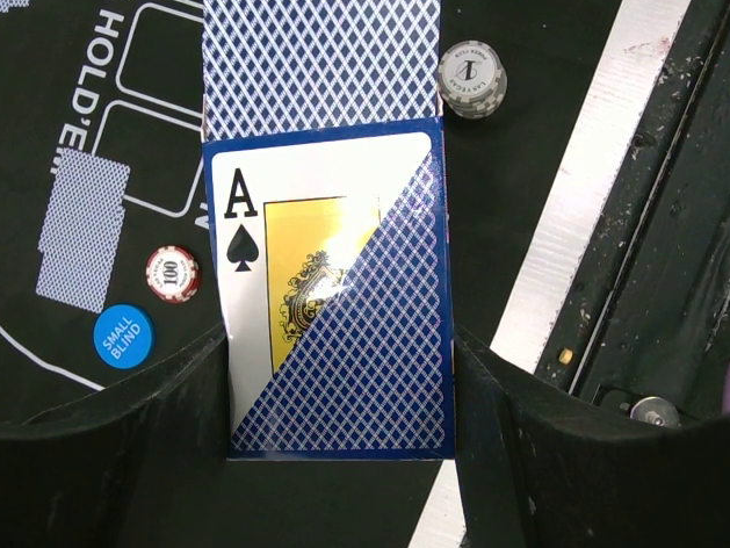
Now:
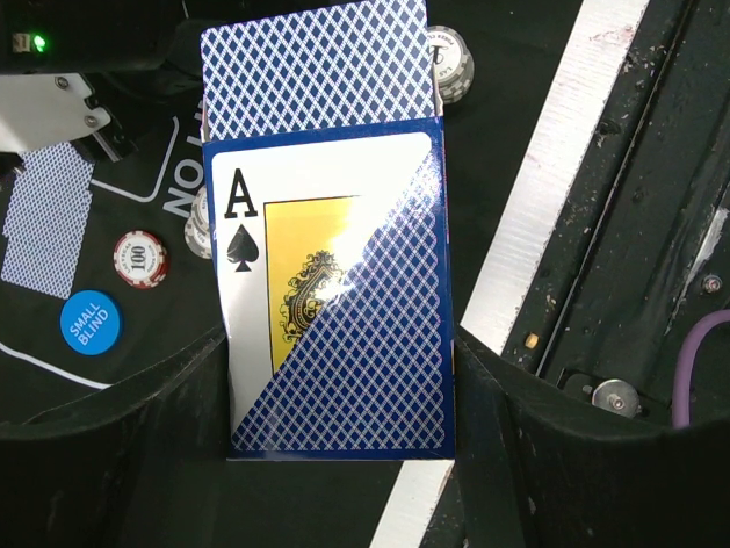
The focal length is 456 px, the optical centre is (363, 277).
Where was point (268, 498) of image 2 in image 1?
[299, 513]
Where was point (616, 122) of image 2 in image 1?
[652, 134]
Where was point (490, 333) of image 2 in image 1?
[524, 349]
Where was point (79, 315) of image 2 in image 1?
[112, 329]
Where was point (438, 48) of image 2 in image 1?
[471, 63]
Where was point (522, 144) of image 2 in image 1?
[556, 158]
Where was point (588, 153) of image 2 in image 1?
[624, 166]
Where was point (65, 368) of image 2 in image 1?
[98, 382]
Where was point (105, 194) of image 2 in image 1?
[137, 209]
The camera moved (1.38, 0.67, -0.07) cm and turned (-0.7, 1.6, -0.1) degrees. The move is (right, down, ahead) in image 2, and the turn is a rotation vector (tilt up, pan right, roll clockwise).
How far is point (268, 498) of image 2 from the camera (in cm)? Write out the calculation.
Same point in image 1: (299, 513)
Lens distortion: small
With the camera's turn undone = (299, 513) rotated by (0.7, -1.6, 0.1) degrees = (286, 507)
Disparity in x = 286 - 268 = 18 px
Pixels from centre = 286 - 363 = -77 px
Depth = (focal length * move right - pixels from centre * move ahead) / disparity = (456 * 1.38 - (-77) * (-0.07)) / 18 = (629.28 - 5.39) / 18 = 623.89 / 18 = 34.7 cm
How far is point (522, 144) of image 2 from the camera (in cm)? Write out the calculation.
Same point in image 1: (556, 158)
Lens distortion: small
With the camera's turn undone = (556, 158) rotated by (0.7, -1.6, 0.1) degrees = (542, 154)
Disparity in x = 542 - 522 = 20 px
Pixels from centre = 542 - 363 = 179 px
Depth = (focal length * move right - pixels from centre * move ahead) / disparity = (456 * 1.38 - 179 * (-0.07)) / 20 = (629.28 - (-12.53)) / 20 = 641.81 / 20 = 32.1 cm
